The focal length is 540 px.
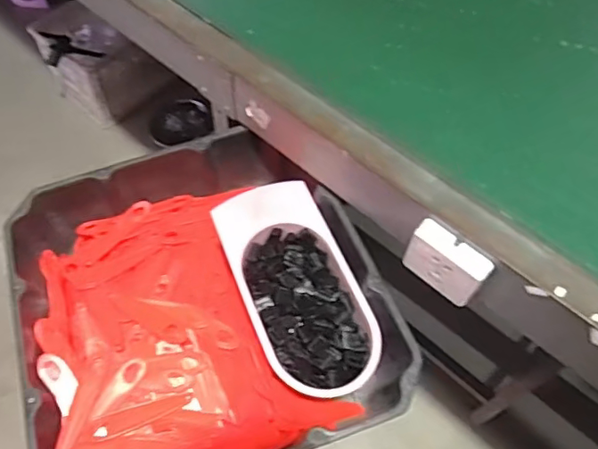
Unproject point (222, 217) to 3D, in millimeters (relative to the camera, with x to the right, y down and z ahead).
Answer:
(-104, -10, 720)

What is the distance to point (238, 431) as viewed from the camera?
24.85 inches

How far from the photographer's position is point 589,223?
0.608 metres

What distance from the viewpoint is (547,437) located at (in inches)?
46.55

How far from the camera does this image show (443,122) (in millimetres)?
698

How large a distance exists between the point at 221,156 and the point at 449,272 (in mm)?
374

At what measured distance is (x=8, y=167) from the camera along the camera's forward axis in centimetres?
134.4

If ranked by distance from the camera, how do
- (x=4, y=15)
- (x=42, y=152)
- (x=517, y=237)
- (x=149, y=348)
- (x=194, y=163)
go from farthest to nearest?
(x=4, y=15)
(x=42, y=152)
(x=194, y=163)
(x=149, y=348)
(x=517, y=237)

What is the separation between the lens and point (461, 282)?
0.598m

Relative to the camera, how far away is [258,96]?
2.253ft

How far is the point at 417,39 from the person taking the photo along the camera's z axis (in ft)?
2.426

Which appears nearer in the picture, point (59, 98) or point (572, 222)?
point (572, 222)

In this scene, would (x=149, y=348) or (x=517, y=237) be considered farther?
(x=149, y=348)

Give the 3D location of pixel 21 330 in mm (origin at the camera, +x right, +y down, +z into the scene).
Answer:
(-331, 126, 628)

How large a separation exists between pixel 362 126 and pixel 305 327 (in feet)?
0.836

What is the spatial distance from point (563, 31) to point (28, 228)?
2.564 ft

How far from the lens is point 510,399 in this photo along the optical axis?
1.205 meters

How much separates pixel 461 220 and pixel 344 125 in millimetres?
172

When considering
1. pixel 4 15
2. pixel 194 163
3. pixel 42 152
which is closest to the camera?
pixel 194 163

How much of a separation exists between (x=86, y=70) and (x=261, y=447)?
1134mm

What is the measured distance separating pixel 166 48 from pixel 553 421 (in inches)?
41.61

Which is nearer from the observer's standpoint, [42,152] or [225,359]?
[225,359]

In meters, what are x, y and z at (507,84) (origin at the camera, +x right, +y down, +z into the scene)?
(0.264, -0.179, 0.697)
